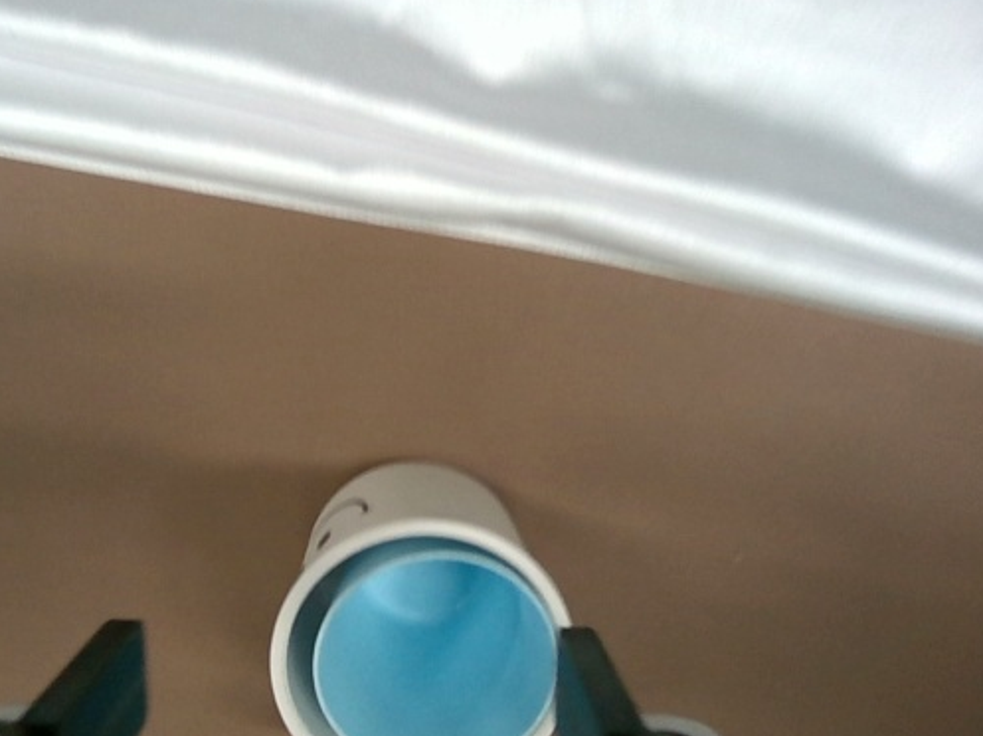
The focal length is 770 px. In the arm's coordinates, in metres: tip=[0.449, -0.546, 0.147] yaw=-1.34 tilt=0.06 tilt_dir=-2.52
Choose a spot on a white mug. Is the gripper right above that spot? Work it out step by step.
White mug: pixel (404, 519)
Spot straight below the gripper: (361, 541)
Offset right in the picture: about 0.014 m
Offset up in the picture: about 0.007 m
Picture right, in the arm's axes = (cos(yaw), sin(yaw)) = (cos(-1.34), sin(-1.34)) = (0.229, -0.973)
Picture up, in the arm's axes = (-sin(yaw), cos(yaw)) = (0.973, 0.229)
Move = offset right * picture right + offset up * picture up = 0.014 * (0.229, -0.973) + 0.007 * (0.973, 0.229) = (0.010, -0.012) m
Target = tip + move = (0.449, -0.546) + (0.010, -0.012) = (0.459, -0.558) m
Distance to move = sqrt(0.010^2 + (-0.012)^2) = 0.016 m
Lined up (within 0.02 m)? 0.016 < 0.02, so yes
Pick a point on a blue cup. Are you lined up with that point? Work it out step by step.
Blue cup: pixel (434, 669)
Spot straight below the gripper: (361, 541)
Offset right in the picture: about 0.025 m
Offset up in the picture: about -0.069 m
Picture right, in the arm's axes = (cos(yaw), sin(yaw)) = (cos(-1.34), sin(-1.34)) = (0.229, -0.973)
Picture up, in the arm's axes = (-sin(yaw), cos(yaw)) = (0.973, 0.229)
Move = offset right * picture right + offset up * picture up = 0.025 * (0.229, -0.973) + (-0.069) * (0.973, 0.229) = (-0.061, -0.040) m
Target = tip + move = (0.449, -0.546) + (-0.061, -0.040) = (0.388, -0.586) m
Distance to move = sqrt((-0.061)^2 + (-0.040)^2) = 0.073 m
Lined up (within 0.02 m)? 0.073 >= 0.02, so no
